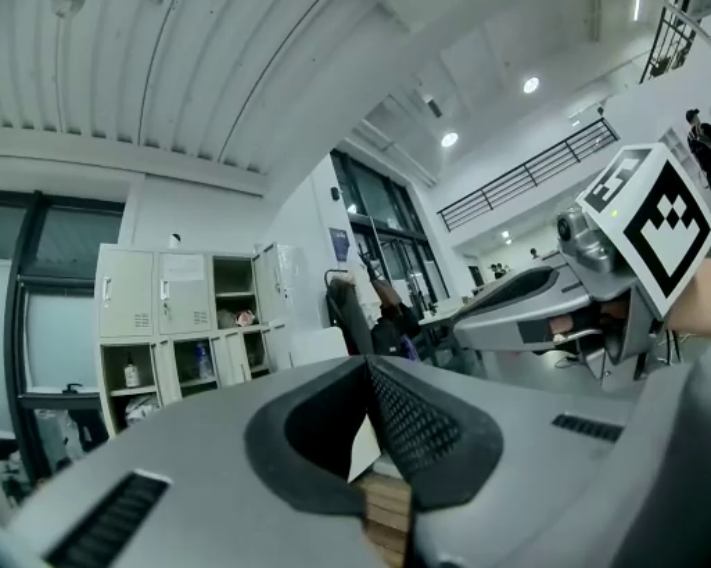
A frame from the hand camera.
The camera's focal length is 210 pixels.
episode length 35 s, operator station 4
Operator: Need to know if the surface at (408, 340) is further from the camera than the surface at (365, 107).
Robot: yes
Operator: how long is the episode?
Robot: The episode is 35 s long.
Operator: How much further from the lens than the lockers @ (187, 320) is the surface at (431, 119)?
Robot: Taking the lockers @ (187, 320) as the reference, the surface at (431, 119) is farther away by 3.41 m.
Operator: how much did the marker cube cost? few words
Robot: Can't tell from the photo.
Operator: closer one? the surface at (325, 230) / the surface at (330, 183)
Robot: Of the surface at (325, 230) and the surface at (330, 183), the shallower in depth is the surface at (325, 230).
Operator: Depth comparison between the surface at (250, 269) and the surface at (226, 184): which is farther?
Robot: Given the surface at (250, 269) and the surface at (226, 184), the farther one from the lens is the surface at (226, 184).
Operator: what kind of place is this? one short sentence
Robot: It's a white indoor workspace with a high ceiling and an upper level behind a railing.
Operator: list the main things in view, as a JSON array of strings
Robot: ["lockers", "bottles", "windows", "ceiling lights", "black railing", "black and white marker cube", "grey gripper"]
